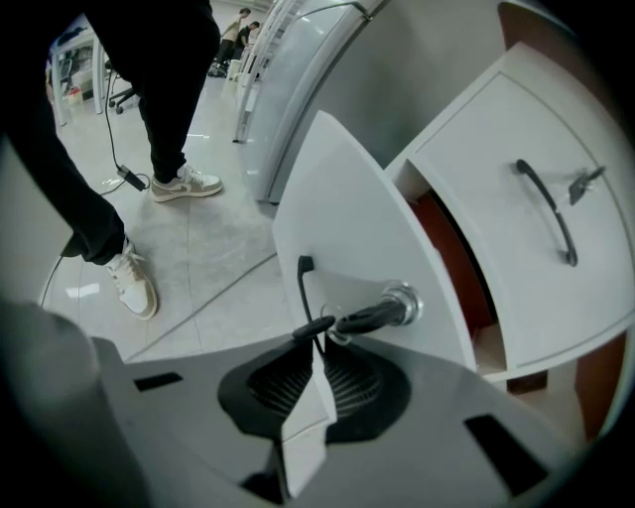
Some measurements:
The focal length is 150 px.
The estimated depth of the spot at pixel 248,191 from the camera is 550 millimetres.
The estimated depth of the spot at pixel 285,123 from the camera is 314 millimetres.
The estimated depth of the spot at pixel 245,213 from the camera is 504 millimetres.
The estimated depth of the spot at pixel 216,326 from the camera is 323 millimetres.
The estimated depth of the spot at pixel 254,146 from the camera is 469 millimetres.
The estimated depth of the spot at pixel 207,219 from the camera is 423 millimetres.
